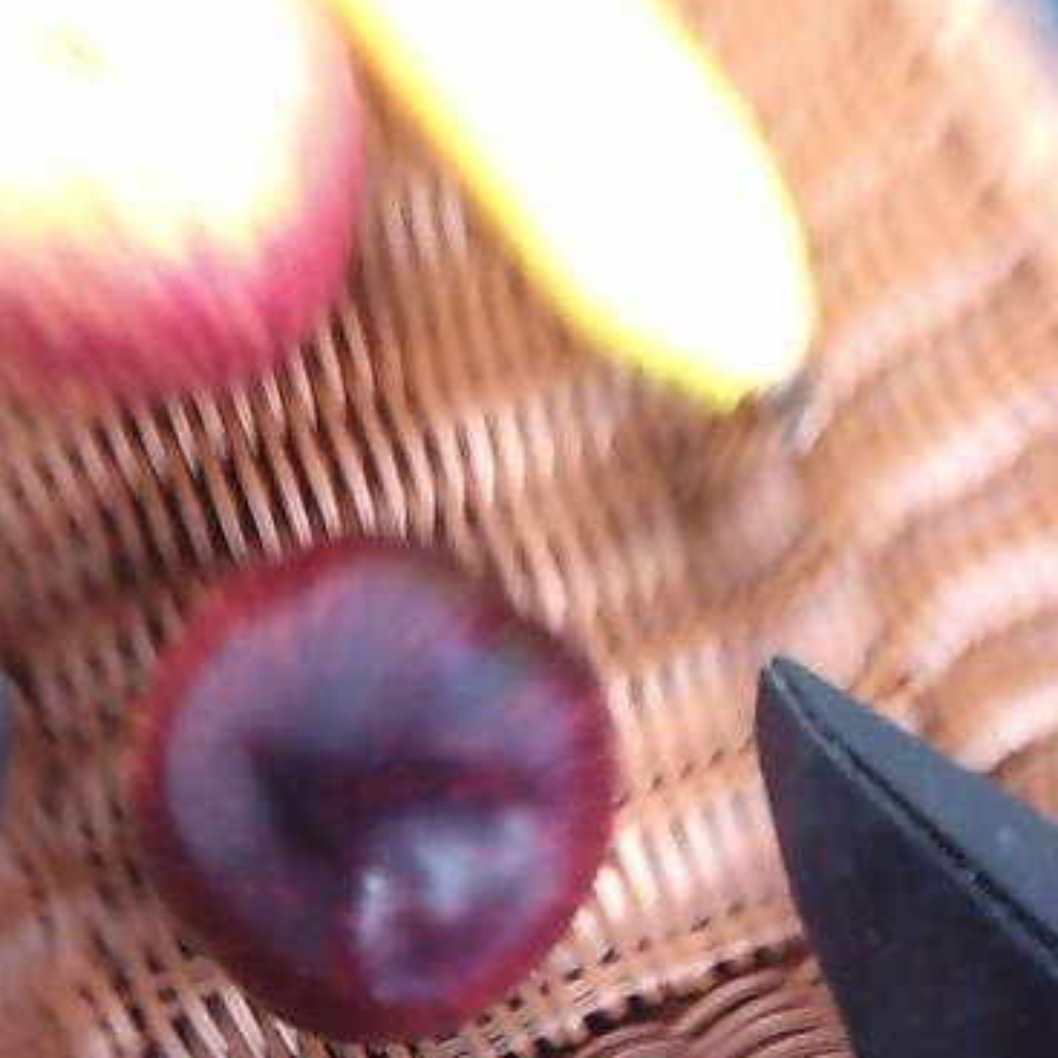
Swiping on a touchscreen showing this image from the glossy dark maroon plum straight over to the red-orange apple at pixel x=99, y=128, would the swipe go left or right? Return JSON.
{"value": "left"}
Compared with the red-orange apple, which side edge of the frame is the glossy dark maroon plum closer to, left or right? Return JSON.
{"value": "right"}
